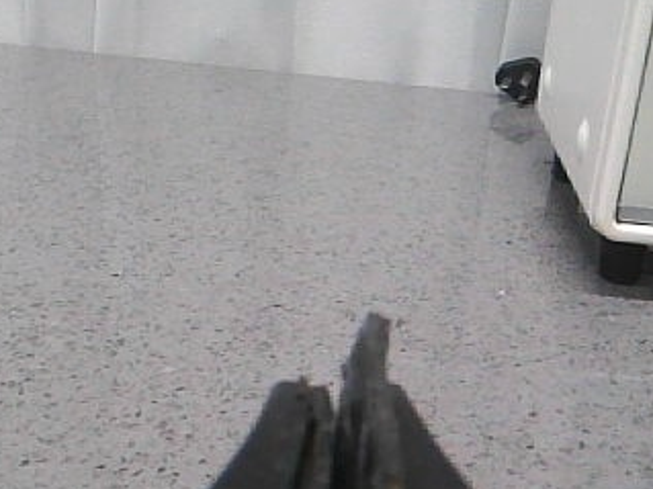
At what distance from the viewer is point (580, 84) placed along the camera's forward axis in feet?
1.484

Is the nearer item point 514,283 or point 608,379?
point 608,379

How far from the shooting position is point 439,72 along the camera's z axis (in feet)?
2.529

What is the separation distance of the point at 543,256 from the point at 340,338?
5.25 inches

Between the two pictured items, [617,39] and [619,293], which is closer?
[617,39]

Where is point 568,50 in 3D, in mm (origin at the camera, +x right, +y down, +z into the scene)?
(122, -98, 502)

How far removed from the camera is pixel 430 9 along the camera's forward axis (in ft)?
2.476

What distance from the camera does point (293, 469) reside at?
0.098m

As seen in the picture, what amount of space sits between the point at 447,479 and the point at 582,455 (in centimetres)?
21.9

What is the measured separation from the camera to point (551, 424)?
12.46 inches

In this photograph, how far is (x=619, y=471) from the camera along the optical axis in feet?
0.967

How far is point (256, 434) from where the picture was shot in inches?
4.29

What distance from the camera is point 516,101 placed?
73.9 cm

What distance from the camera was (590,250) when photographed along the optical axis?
0.463 m

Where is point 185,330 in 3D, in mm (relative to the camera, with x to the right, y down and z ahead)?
(-50, 31, 360)

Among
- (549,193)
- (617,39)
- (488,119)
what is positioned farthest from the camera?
(488,119)

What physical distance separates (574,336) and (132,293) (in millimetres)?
168

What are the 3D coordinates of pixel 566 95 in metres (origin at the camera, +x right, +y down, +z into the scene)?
(0.119, -0.074, 0.494)

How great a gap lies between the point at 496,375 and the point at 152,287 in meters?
0.137

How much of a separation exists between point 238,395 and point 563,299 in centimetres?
15.5

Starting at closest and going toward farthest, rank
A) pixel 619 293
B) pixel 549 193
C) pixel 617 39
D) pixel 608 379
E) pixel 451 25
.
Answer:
pixel 608 379 → pixel 617 39 → pixel 619 293 → pixel 549 193 → pixel 451 25

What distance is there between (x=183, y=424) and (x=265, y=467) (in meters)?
0.208

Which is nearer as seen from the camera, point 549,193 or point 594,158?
point 594,158
